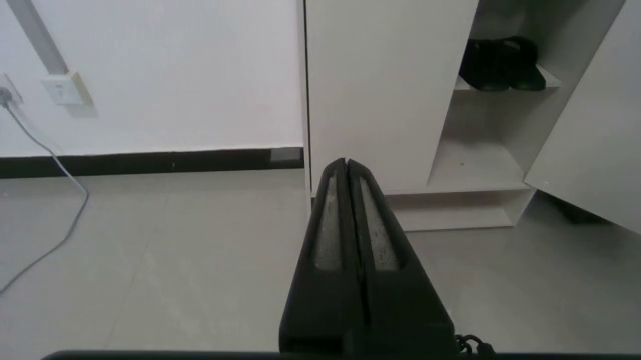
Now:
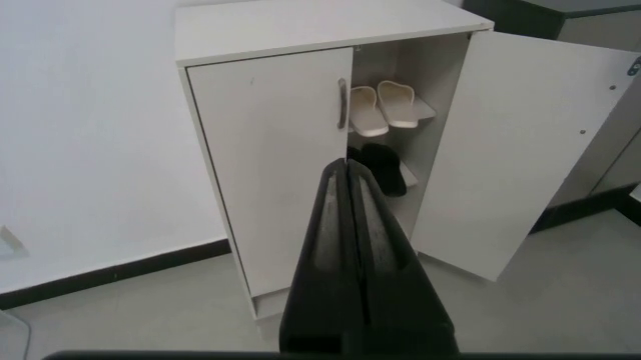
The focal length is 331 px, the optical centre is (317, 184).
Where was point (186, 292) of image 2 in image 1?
[242, 195]
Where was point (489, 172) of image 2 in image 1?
out of view
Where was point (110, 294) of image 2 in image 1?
[166, 183]
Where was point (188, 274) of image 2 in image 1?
[247, 179]
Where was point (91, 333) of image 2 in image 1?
[139, 213]
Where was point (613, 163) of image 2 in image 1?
out of view
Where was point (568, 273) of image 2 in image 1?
out of view
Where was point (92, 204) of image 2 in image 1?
[163, 63]
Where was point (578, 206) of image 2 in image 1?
out of view
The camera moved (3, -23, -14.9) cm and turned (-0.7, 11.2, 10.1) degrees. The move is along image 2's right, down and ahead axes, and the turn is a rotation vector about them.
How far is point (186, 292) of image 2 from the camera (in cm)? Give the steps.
Match in image 1: (242, 195)
Lens distortion: small
With the camera's turn undone = (242, 195) rotated by (0.7, -11.2, -10.1) degrees = (173, 211)
Parallax in y = 211 - 292 = -81 px
Pixels from centre = 211 - 184 = 27 px
Depth = (focal length * move down - pixels from centre * move ahead) / parallax = (331 * (-23) - 27 * (-14.9)) / (-81) = (-7613 - (-402.3)) / (-81) = -7210.7 / (-81) = 89.0 cm
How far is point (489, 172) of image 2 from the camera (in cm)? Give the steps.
Match in image 1: out of view, so can't triangulate
Depth by eye ~ 60.4 cm
